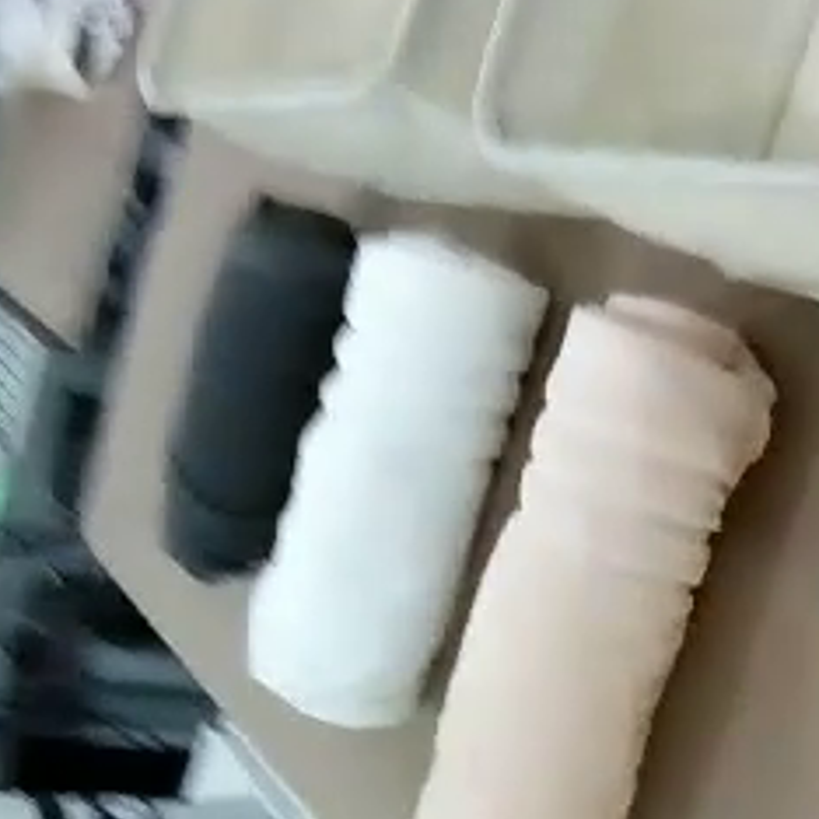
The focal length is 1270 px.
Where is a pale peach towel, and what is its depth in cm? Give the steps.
Pixel: (659, 400)
Edges: (489, 572), (680, 640)
Size in pixels = √((680 − 489)² + (640 − 572)²) = 203 px
True size ≈ 6.8 cm
Depth = focal length × true size ÷ size in pixels = 1270 × 6.8 ÷ 203 = 42.5 cm
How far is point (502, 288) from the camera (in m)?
0.486
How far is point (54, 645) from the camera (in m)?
1.925
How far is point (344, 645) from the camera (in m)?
0.522
